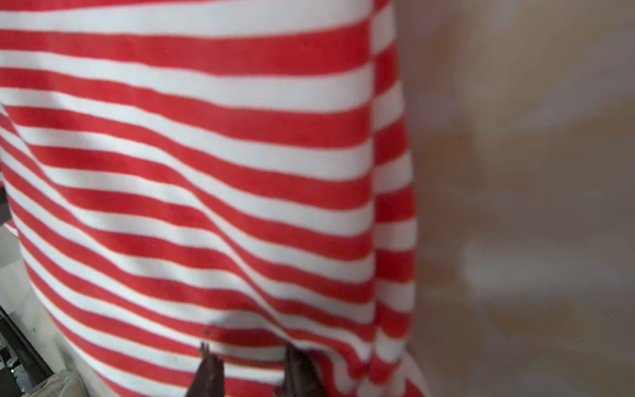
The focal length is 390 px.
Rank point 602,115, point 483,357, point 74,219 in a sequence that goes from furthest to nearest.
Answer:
point 74,219 → point 483,357 → point 602,115

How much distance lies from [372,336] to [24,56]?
0.11 meters

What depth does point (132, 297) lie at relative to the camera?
12.0 centimetres

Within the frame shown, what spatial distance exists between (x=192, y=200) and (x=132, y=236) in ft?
0.10

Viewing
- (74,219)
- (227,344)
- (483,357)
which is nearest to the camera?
(483,357)

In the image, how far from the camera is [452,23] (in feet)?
0.18

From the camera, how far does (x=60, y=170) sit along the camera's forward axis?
0.351 ft

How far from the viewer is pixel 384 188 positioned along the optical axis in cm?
6.8

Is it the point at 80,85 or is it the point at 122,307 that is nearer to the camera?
the point at 80,85

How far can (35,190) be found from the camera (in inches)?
5.14

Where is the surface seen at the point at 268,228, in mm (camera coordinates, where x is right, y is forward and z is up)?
(-10, 76, -5)

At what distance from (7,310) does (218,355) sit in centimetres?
45.4

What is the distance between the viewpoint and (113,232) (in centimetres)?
10.9

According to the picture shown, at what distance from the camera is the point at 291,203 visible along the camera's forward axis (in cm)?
7.1

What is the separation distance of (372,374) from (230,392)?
0.135ft

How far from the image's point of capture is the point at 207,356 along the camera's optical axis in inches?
3.62

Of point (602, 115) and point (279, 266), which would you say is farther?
point (279, 266)

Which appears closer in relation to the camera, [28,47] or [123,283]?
[28,47]

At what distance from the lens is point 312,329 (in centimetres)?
8.3

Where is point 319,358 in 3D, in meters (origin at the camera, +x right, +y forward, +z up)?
(-0.001, 0.086, -0.031)

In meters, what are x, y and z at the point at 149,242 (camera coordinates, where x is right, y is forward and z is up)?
(-0.048, 0.106, -0.012)

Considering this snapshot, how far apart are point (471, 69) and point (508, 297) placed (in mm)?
35

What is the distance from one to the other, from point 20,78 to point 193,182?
0.07 meters
